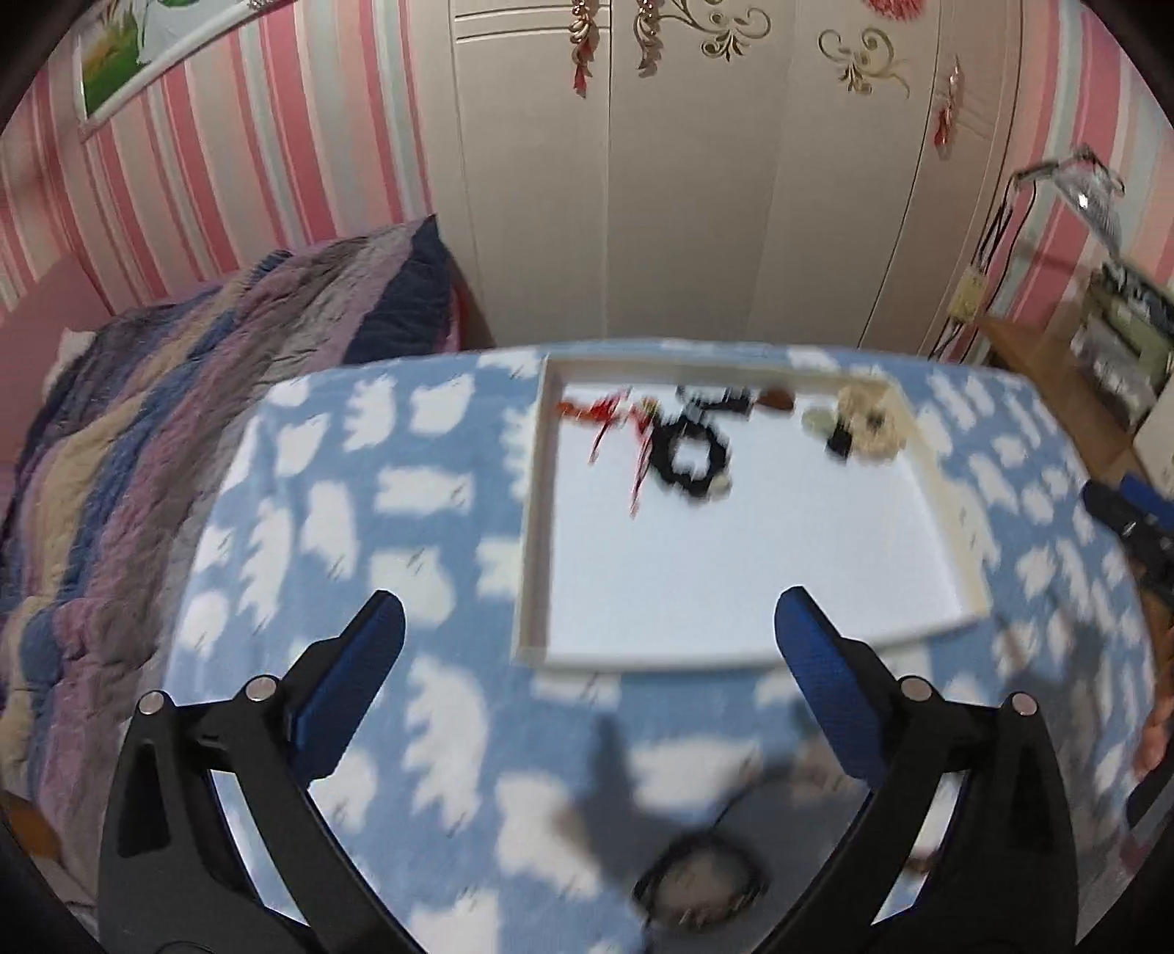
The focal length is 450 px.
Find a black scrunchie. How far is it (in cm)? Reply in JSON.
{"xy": [666, 432], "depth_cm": 33.1}
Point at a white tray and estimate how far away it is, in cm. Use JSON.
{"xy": [679, 584], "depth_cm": 27.6}
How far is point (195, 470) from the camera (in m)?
0.578
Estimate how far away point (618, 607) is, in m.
0.267
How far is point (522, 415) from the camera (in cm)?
36.0
